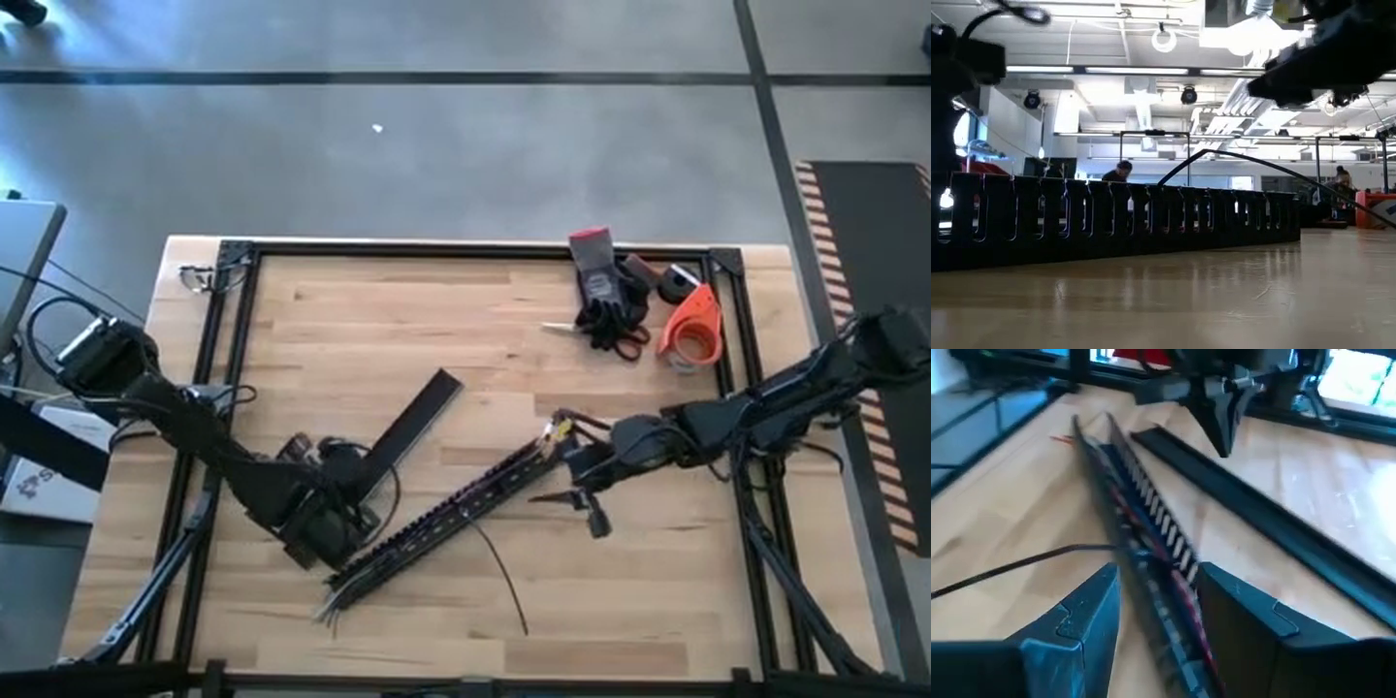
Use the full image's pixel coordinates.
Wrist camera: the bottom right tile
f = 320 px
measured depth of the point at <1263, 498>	14.8 in
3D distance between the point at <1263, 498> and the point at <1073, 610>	13.4 in
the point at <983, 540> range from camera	10.8 in
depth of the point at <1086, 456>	15.8 in
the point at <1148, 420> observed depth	19.9 in
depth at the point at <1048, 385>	22.1 in
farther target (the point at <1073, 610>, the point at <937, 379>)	the point at <937, 379>
